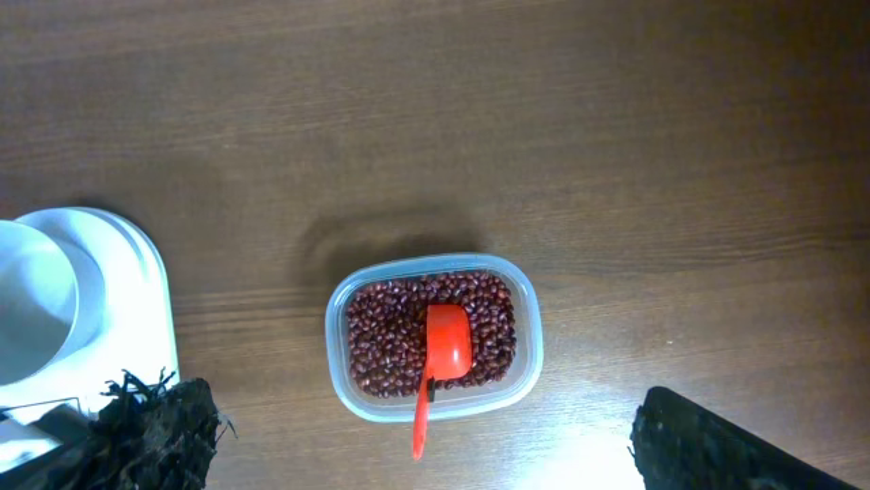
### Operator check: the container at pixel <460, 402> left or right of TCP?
Hmm, right.

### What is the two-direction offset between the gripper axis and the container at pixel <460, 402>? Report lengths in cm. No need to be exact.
It's 2cm right and 18cm down in the gripper's frame.

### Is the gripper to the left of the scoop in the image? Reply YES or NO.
YES

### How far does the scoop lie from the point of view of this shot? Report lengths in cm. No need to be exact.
33cm.

